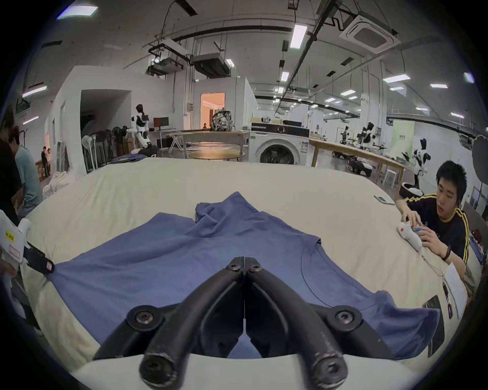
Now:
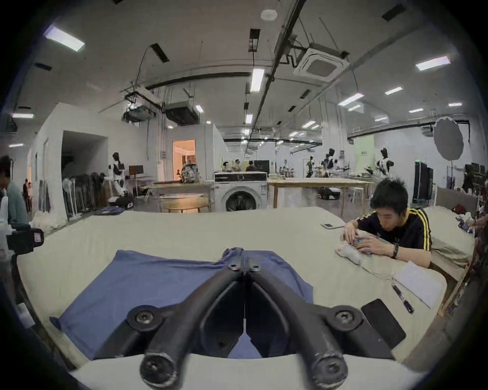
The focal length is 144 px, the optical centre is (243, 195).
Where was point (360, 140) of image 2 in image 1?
[400, 123]
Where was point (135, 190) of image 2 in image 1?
[159, 142]
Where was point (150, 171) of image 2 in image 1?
[175, 123]
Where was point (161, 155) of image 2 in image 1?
[188, 108]
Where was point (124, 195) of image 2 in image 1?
[148, 146]
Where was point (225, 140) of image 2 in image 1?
[256, 97]
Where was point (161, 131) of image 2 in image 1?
[189, 83]
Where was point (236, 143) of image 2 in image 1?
[267, 101]
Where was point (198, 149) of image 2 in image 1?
[227, 103]
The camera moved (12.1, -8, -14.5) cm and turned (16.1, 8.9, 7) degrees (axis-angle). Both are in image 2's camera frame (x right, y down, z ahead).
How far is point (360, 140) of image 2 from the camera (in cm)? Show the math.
In image 1: (400, 123)
Lens distortion: too large to triangulate
Depth by eye ≈ 370.3 cm
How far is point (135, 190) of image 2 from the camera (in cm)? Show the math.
In image 1: (159, 142)
Lens distortion: too large to triangulate
Depth by eye ≈ 445.5 cm
